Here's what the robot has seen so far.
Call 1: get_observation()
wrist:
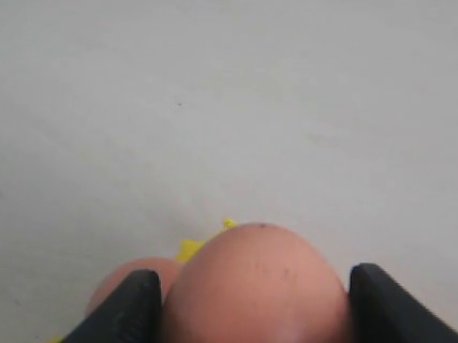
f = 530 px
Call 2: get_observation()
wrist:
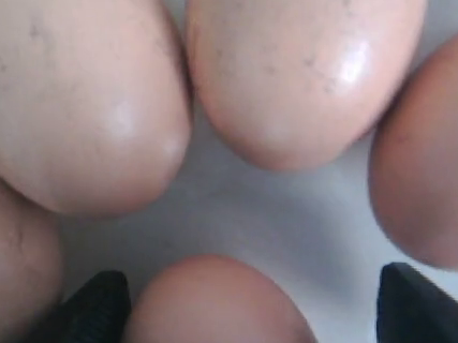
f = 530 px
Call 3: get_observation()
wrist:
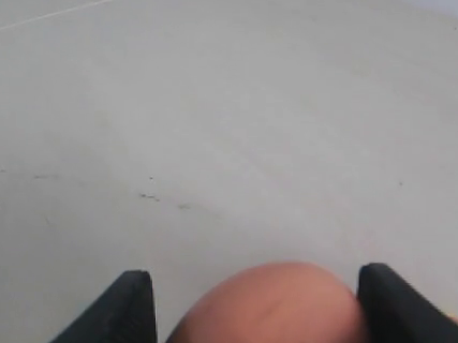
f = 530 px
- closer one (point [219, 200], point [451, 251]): Point [451, 251]
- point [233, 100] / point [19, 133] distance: 161 mm
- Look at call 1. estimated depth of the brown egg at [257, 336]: 93 mm
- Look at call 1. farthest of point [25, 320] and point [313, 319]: Point [25, 320]
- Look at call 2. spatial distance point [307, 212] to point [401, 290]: 35 mm
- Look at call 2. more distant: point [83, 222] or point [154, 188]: Point [83, 222]
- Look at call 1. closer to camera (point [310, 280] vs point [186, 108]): Point [310, 280]
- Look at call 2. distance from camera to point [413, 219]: 92 mm
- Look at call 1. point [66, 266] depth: 255 mm
